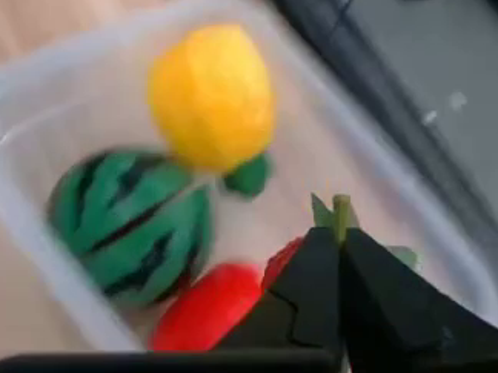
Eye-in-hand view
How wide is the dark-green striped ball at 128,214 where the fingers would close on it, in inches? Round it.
2

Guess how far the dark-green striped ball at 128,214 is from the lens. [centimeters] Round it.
18

